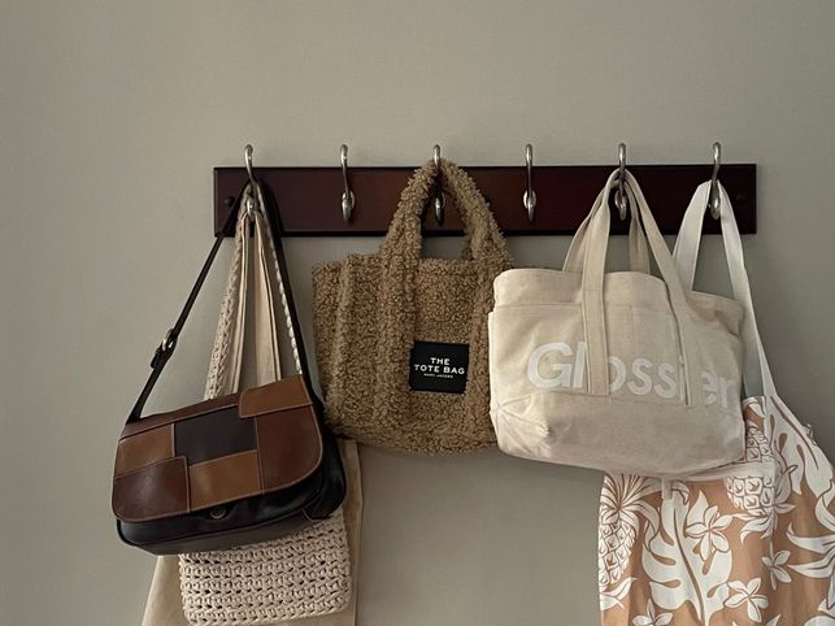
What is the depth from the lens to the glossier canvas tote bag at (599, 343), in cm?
109.5
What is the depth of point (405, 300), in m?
1.168
